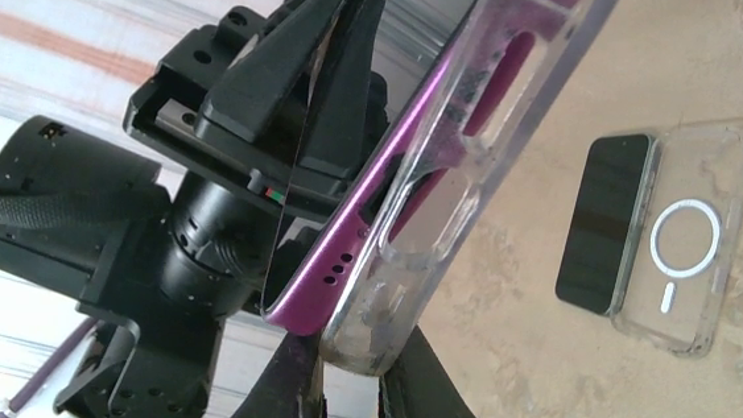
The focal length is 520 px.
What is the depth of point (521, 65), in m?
0.060
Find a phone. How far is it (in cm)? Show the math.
Location: (619, 173)
Edge pixels: (585, 309), (628, 134)
Size in pixels = √((628 - 585)² + (309 - 134)²) = 180 px
Actual size ≈ 14.7 cm
Depth = focal length · actual size / size in pixels = 520 · 14.7 / 180 = 42.5 cm
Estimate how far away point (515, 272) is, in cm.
53.0
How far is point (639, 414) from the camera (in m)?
0.342
